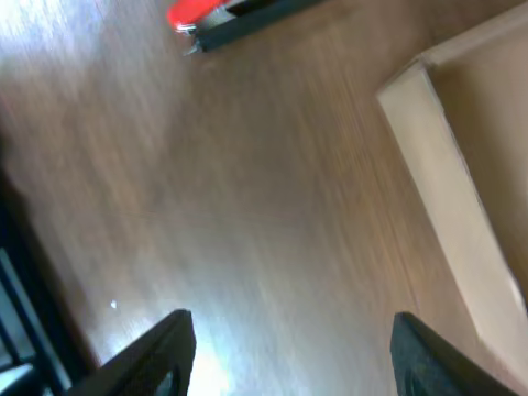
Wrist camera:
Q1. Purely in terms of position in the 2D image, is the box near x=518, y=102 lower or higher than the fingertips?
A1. higher

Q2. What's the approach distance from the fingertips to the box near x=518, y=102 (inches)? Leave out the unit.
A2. 6.8

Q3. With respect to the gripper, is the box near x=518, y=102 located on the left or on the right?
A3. right

